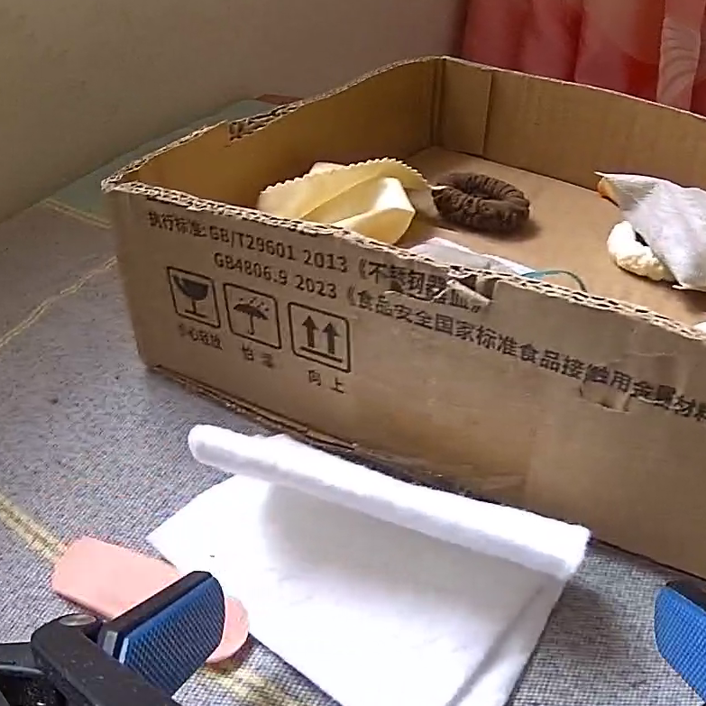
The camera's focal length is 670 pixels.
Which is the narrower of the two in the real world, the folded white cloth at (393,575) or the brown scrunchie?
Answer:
The brown scrunchie.
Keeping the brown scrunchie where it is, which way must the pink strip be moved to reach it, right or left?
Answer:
Right.
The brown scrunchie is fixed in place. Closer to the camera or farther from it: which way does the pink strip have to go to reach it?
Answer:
Farther.
